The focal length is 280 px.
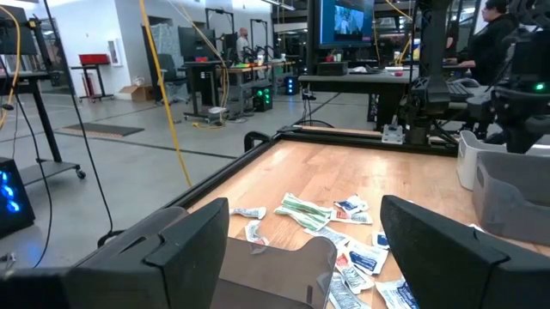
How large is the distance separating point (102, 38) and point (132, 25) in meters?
0.571

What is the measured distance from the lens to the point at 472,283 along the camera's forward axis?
0.063 m

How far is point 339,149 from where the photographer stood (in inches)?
28.19

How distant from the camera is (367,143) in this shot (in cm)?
72.9

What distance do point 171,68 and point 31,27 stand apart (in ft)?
8.721

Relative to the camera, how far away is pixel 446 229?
0.243 ft

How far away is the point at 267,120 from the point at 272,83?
3.278 feet

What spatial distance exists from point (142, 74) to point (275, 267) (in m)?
5.717

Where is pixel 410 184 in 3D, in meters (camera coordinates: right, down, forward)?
(0.254, 0.051, 0.530)

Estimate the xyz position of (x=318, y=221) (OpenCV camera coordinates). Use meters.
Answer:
(0.061, 0.095, 0.413)

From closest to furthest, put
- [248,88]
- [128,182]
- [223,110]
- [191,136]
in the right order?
[128,182] < [191,136] < [223,110] < [248,88]

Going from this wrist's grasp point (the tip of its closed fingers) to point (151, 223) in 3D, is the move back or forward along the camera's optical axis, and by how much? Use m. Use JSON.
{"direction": "forward", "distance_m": 0.156}

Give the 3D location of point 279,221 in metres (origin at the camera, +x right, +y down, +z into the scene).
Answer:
(0.003, 0.097, 0.417)

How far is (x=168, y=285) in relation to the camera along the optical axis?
61 millimetres

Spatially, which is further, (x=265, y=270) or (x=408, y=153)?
(x=408, y=153)

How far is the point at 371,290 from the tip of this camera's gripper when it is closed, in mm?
236

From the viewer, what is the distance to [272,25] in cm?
482.5

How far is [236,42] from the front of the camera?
168.86 inches

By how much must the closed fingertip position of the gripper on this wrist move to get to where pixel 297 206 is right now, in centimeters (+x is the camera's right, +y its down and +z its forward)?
(2.3, 6.1, 34.4)

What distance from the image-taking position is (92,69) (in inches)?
200.02

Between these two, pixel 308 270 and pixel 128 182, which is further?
pixel 128 182

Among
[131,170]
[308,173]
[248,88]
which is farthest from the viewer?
[248,88]

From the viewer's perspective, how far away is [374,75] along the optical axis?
1.129m

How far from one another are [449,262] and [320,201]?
40.9 centimetres

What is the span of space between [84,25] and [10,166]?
4.148 m

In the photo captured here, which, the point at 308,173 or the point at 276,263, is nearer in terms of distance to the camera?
the point at 276,263

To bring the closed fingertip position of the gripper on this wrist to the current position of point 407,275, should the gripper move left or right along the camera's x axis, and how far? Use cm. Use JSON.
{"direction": "right", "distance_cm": 3.2}
